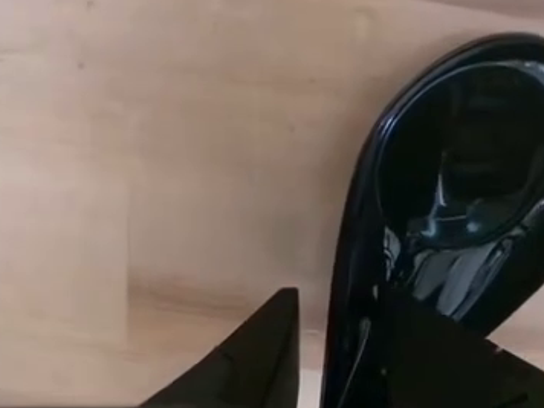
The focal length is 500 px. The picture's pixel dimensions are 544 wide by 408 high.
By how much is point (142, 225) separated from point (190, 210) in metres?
0.011

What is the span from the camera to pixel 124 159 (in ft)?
0.343

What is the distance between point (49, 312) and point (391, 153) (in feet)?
0.290

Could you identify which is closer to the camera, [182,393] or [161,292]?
[182,393]

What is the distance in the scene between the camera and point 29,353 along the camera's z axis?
0.126 metres

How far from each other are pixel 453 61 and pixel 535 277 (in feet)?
0.160

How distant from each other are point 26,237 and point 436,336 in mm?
90

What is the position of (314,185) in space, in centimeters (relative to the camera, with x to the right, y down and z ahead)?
(0.9, -0.4, 10.5)

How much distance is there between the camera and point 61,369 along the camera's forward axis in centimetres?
12.7

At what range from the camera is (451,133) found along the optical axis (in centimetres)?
9.3

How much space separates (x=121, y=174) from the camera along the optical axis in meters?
0.106

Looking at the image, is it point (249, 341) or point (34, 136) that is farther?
point (34, 136)

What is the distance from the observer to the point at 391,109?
9.4 cm

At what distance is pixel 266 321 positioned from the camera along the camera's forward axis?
0.084 metres

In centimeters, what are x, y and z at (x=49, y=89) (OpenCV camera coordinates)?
(-4.3, -2.2, 10.0)

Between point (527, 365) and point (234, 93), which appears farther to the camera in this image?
point (234, 93)

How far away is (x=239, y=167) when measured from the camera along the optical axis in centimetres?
10.4

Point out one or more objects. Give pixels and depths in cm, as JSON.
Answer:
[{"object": "black teardrop plate", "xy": [463, 178], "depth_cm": 9.5}]
